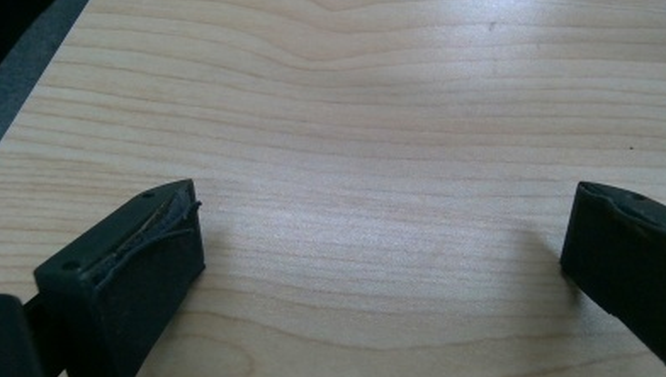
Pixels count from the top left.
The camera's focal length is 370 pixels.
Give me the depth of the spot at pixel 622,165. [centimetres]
That's 10 centimetres.

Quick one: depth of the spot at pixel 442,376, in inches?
3 inches or so.

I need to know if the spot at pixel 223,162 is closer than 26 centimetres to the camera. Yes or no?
Yes.

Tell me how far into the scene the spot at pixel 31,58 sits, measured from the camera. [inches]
Depth: 5 inches.

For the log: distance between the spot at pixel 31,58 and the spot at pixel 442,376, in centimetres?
I'd say 17 centimetres.

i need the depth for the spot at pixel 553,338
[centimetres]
Roughly 9 centimetres from the viewpoint.

